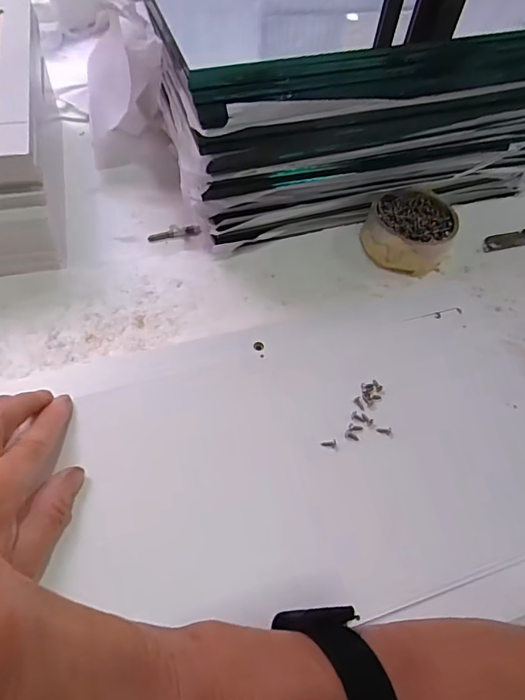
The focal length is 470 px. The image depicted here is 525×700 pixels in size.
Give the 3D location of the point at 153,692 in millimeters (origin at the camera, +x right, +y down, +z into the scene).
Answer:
(-31, 97, 133)

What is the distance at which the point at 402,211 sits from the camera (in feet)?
1.550

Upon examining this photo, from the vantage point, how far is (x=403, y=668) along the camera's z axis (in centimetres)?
18.3

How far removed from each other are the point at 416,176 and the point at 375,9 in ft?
3.574

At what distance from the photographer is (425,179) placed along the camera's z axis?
0.472 meters

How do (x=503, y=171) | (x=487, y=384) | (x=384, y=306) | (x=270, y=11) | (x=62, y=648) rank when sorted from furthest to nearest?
(x=270, y=11), (x=503, y=171), (x=384, y=306), (x=487, y=384), (x=62, y=648)

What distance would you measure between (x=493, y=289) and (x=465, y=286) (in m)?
0.028

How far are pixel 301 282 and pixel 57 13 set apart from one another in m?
0.522

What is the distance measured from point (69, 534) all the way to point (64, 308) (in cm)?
19.5

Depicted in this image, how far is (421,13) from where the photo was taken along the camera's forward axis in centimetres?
130.0

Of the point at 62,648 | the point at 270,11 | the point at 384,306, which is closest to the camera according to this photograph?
the point at 62,648

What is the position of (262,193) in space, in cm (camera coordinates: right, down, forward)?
(0.0, -14.2, 42.5)

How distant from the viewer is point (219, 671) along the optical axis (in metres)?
0.154

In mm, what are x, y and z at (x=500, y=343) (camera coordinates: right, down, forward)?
(214, -6, 418)

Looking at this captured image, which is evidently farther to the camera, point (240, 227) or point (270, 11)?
point (270, 11)

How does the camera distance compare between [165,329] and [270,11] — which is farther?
[270,11]

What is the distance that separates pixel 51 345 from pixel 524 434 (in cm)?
39.1

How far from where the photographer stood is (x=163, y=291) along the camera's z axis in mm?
430

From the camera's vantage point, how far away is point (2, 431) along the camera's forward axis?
28.9 centimetres

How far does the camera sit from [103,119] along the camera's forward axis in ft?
1.688

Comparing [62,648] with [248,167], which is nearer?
[62,648]

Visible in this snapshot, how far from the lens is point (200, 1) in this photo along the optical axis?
0.967 metres

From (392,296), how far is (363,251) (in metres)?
0.063
